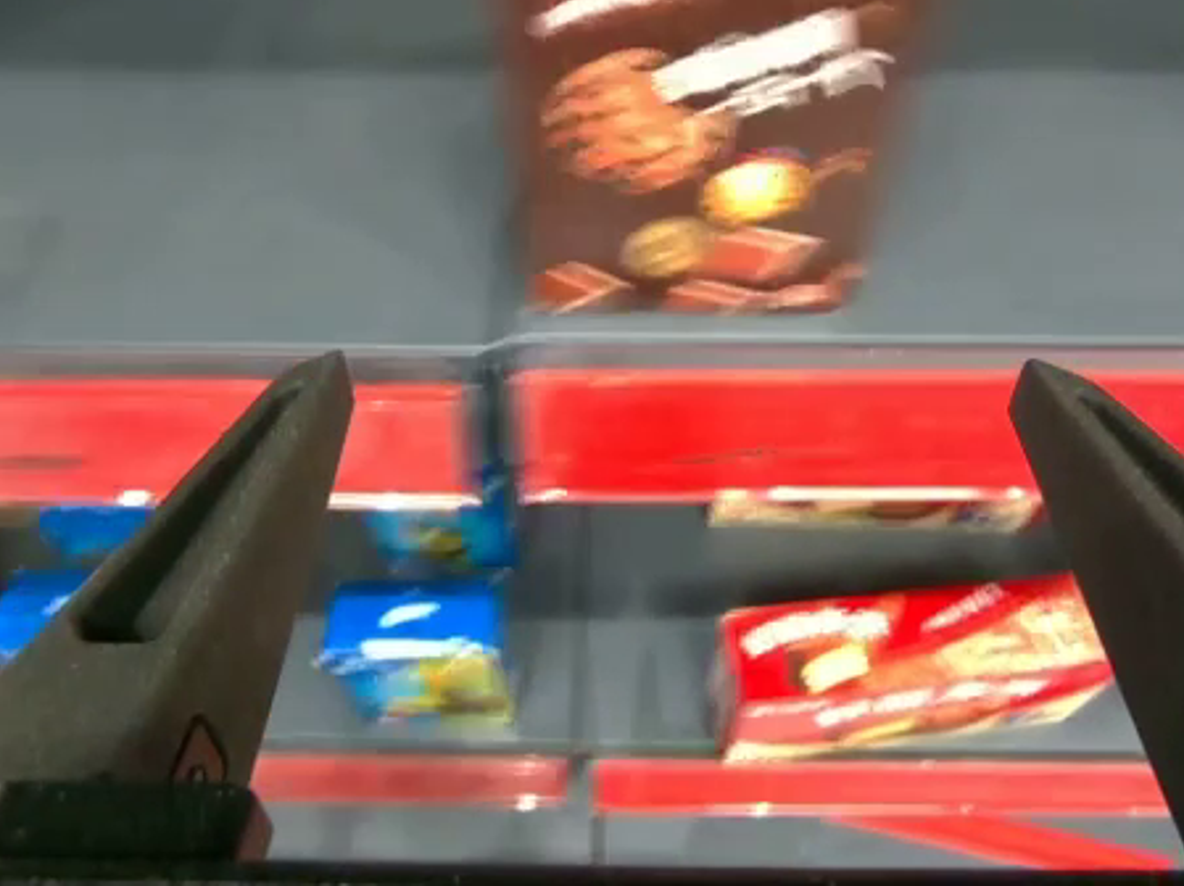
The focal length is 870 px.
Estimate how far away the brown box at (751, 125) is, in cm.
19.8
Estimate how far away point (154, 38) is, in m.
0.341
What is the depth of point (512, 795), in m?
0.562
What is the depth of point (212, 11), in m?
0.353
